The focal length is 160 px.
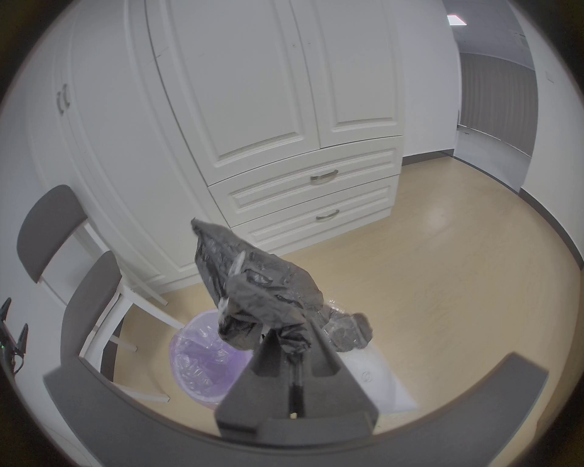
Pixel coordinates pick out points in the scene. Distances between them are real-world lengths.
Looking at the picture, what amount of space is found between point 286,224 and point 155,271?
691 mm

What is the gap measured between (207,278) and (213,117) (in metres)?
0.466

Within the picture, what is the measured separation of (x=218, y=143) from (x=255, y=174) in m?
0.150

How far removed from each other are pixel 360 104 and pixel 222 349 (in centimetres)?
88.3

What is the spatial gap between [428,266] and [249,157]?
82.1cm

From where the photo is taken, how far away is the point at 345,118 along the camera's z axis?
0.441 meters

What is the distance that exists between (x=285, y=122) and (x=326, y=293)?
61.4 centimetres

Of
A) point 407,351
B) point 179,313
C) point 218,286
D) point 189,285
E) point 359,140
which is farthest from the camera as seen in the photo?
point 189,285

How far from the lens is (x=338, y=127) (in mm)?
457

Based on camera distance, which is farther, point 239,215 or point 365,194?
point 365,194

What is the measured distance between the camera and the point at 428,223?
71.2cm

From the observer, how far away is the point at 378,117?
45.4cm

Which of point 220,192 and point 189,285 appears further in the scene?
point 189,285

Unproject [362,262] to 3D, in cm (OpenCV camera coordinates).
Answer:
(31.0, 12.7, 65.2)

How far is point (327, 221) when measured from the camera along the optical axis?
70.4 centimetres

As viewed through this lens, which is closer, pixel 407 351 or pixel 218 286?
pixel 218 286

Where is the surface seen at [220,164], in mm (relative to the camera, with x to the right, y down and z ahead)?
(-221, -216, 441)

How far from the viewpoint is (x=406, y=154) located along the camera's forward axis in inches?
46.55

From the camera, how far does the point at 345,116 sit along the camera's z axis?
43.6cm

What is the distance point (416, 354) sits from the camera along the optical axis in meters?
0.340

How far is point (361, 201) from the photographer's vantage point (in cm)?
68.1

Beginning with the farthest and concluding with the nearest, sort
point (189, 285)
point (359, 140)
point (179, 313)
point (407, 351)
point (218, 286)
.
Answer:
point (189, 285) → point (179, 313) → point (359, 140) → point (407, 351) → point (218, 286)

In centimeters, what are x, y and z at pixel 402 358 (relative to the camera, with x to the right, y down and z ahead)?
(34.4, 39.0, 34.7)
